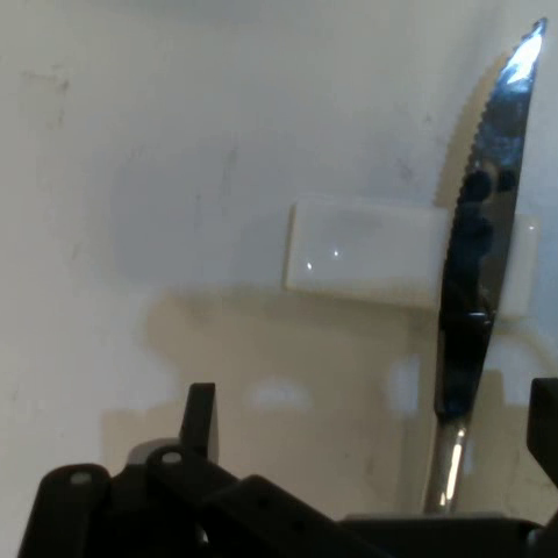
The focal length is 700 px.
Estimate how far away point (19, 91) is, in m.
0.267
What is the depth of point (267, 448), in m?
0.246
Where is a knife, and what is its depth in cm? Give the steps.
Pixel: (477, 258)
Edges: (445, 258), (504, 269)
Span in pixels = √((504 - 445)² + (269 - 258)²) = 60 px
True span ≈ 1.7 cm
Distance from the camera = focal length · true span / span in pixels = 700 · 1.7 / 60 = 19.8 cm
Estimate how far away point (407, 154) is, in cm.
23.4
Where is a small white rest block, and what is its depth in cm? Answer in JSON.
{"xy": [355, 249], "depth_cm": 22.7}
